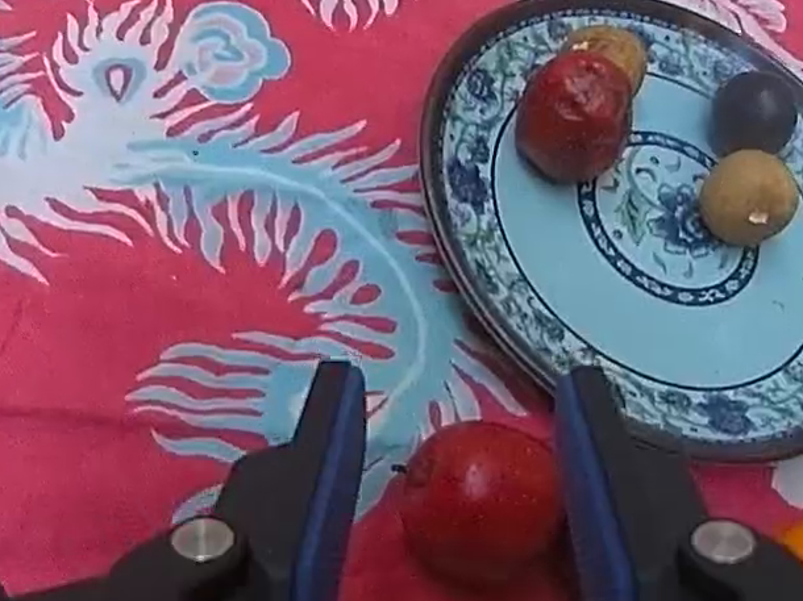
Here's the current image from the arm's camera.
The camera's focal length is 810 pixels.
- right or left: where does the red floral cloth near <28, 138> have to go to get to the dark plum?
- right
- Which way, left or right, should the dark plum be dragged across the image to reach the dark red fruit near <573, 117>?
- left
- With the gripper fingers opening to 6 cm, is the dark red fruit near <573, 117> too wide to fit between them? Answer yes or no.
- no
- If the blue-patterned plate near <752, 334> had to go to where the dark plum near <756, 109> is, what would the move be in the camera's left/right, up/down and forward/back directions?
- right 0.9 cm / up 6.1 cm / forward 2.2 cm
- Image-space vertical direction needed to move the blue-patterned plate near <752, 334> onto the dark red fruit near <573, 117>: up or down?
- up
